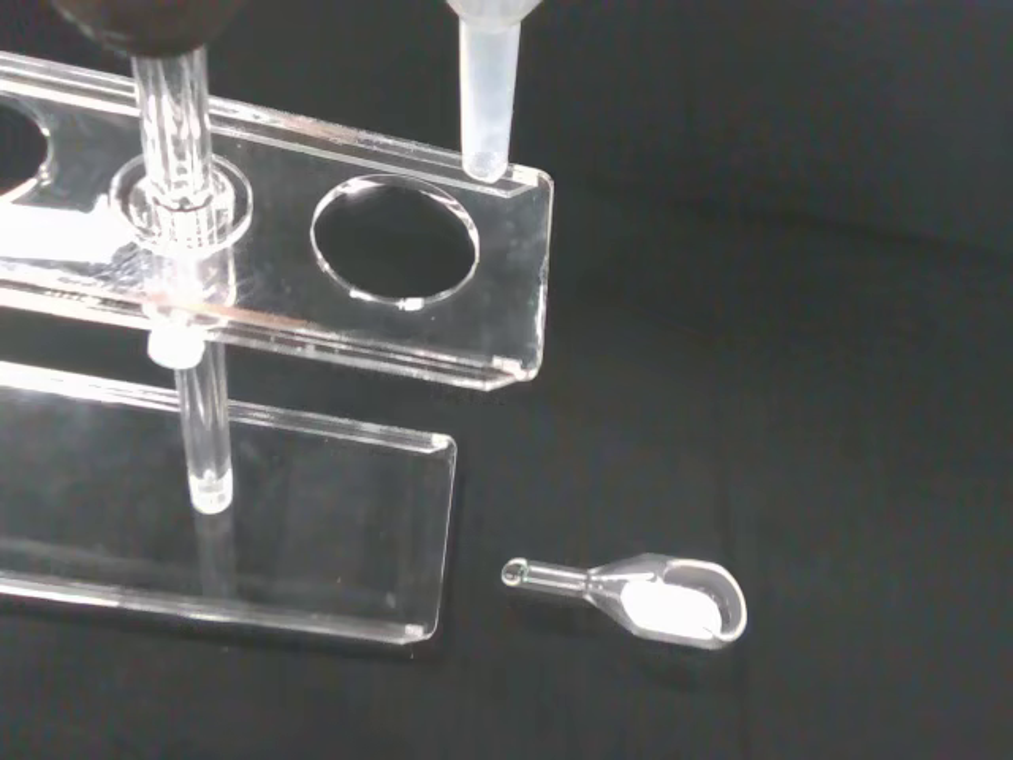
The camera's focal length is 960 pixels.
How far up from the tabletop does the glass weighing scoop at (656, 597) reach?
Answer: About 1.5cm
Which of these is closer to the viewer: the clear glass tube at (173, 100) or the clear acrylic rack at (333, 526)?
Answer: The clear glass tube
